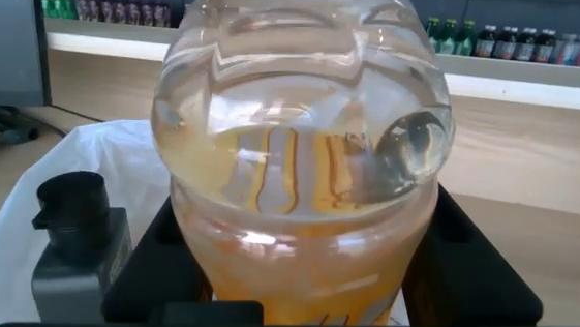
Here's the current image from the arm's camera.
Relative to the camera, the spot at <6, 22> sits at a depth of 343 millimetres.
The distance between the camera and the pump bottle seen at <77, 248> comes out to 168 millimetres.
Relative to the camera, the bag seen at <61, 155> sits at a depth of 217 millimetres.
